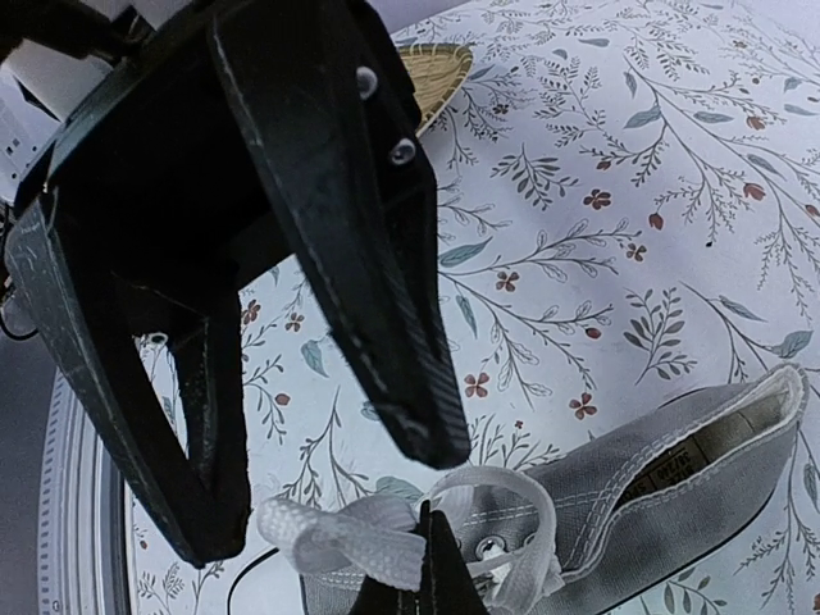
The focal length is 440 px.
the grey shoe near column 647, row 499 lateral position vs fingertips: right by 7.8 centimetres
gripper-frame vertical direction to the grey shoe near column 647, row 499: down
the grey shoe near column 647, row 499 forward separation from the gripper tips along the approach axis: 2.0 centimetres
